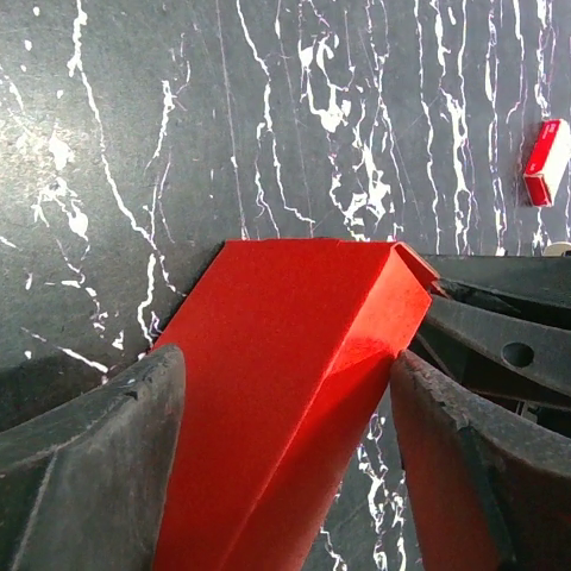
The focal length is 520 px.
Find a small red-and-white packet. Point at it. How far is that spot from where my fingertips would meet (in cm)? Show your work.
Where the fingertips would meet: at (284, 351), depth ≈ 14.9 cm
Small red-and-white packet: at (556, 149), depth ≈ 43.4 cm
Forward = object depth - fingertip depth = 43.4 - 14.9 = 28.5 cm
Right of the fingertips ≈ 22.6 cm
Down from the fingertips ≈ -13.8 cm
Total distance = √(forward² + right² + down²) = √(28.5² + 22.6² + (-13.8)²) = 38.9 cm
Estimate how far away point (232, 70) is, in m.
0.20
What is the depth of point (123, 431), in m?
0.09
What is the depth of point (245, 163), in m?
0.21
